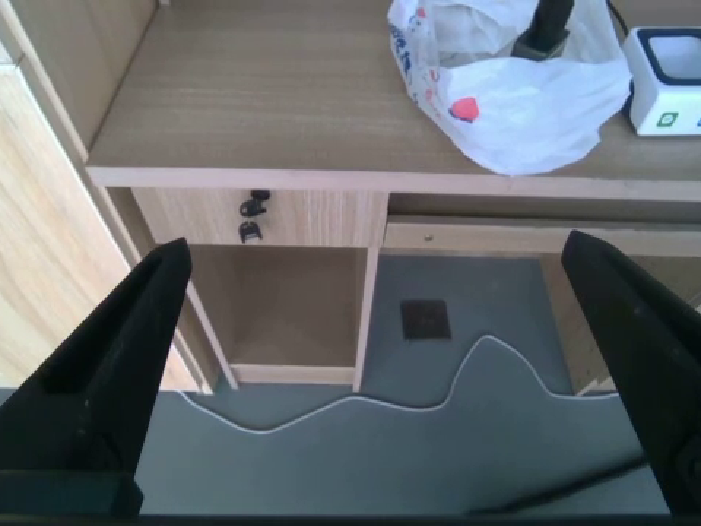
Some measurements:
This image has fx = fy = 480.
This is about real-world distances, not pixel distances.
Pixel column 605, row 29 and pixel column 253, row 393 are 0.914 m apart.
Of the two, pixel column 403, row 424 and pixel column 16, row 249, the farther is pixel column 403, row 424.
Of pixel column 41, row 252 and pixel column 253, row 393, the one sitting further away is pixel column 253, row 393.
